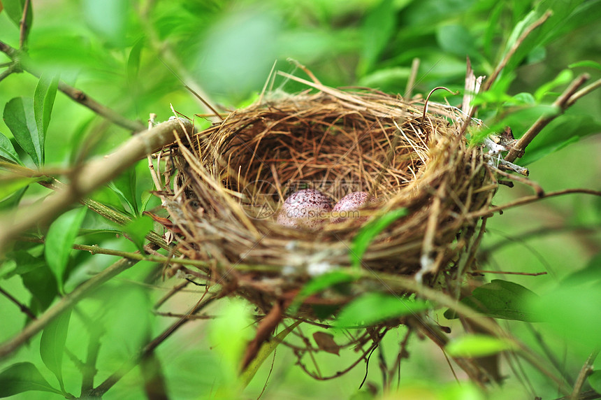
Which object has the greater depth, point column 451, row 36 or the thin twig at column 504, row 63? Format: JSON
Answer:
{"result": "point column 451, row 36"}
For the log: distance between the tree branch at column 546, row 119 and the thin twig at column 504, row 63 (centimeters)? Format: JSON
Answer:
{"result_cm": 2.5}
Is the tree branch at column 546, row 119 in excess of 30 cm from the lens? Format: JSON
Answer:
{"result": false}
